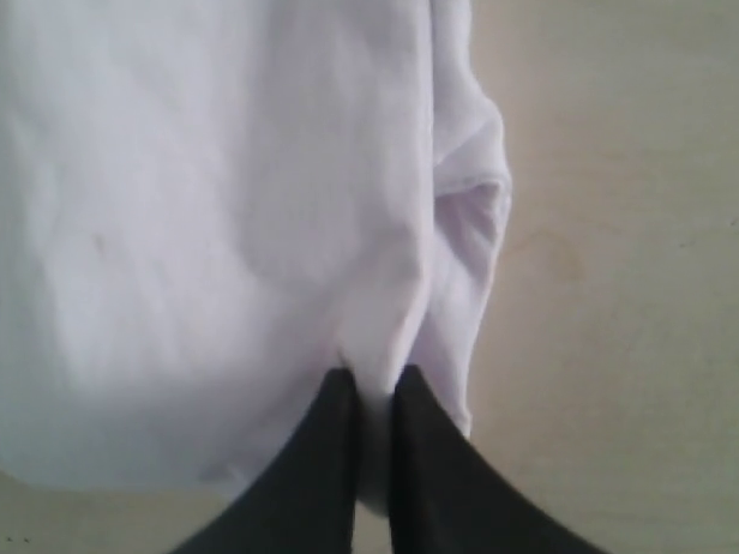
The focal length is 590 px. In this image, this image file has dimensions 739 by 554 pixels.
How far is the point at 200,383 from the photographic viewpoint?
5.88 inches

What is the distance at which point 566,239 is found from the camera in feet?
0.412

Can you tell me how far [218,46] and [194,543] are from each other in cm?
11.0

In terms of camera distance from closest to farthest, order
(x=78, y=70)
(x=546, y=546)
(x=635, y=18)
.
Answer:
(x=546, y=546) → (x=635, y=18) → (x=78, y=70)

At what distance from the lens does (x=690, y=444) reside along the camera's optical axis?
0.126 meters

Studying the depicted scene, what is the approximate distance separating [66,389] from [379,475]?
8.9 centimetres

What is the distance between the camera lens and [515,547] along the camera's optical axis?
6.3 centimetres

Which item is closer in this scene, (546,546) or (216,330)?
(546,546)

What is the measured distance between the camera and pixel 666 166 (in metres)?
0.118

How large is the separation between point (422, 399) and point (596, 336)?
0.048 meters

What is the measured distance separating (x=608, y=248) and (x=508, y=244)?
2.0 centimetres

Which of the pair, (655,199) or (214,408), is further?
(214,408)

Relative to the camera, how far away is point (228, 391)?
0.485 feet

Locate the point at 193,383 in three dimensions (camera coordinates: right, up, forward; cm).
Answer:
(-4.4, -2.6, 15.0)

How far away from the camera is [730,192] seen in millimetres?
116

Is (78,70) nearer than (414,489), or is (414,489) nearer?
(414,489)

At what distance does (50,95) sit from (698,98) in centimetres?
14.4

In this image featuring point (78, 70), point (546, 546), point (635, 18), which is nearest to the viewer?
point (546, 546)

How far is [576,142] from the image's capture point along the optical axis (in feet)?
0.399

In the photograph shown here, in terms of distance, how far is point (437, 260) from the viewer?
0.438 feet

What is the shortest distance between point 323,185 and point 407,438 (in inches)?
2.59

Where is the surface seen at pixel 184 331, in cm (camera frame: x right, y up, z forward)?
(-4.6, -1.4, 14.9)

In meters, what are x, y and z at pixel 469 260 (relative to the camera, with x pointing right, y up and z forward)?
(0.023, 0.004, 0.133)
